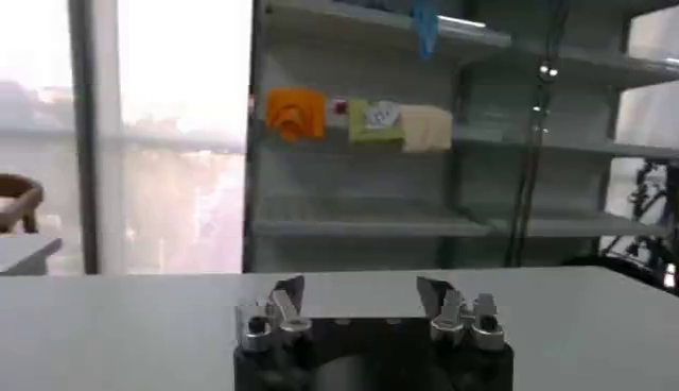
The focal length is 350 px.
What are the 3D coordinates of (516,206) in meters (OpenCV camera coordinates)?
(0.635, 0.024, 1.263)

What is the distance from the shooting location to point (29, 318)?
0.423 metres

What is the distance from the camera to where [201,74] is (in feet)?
5.037

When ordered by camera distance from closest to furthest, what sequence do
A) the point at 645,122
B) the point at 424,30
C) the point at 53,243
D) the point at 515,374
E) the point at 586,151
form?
the point at 515,374 → the point at 53,243 → the point at 424,30 → the point at 586,151 → the point at 645,122

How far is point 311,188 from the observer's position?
1.529m

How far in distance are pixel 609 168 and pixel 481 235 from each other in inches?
43.36

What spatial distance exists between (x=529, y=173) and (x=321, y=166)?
802 mm

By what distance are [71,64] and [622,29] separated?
2602 millimetres

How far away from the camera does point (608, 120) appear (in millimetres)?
1846

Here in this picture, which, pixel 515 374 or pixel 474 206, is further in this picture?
pixel 474 206

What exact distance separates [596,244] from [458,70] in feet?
4.151

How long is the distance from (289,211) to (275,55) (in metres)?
0.647

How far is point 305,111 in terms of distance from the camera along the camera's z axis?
1.088m

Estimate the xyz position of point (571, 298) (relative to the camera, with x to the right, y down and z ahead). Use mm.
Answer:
(419, 178, 630)

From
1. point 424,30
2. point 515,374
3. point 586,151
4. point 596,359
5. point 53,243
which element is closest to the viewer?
point 515,374

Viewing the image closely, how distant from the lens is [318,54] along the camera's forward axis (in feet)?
4.761

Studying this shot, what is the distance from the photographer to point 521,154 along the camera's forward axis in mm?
1235

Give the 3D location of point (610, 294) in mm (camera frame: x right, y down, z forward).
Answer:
(511, 180, 658)

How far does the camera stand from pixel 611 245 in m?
2.038

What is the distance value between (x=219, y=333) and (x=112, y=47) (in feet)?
5.057

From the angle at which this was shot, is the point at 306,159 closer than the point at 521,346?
No

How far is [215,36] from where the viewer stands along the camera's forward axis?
151.4 centimetres

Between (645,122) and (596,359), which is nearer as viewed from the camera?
(596,359)
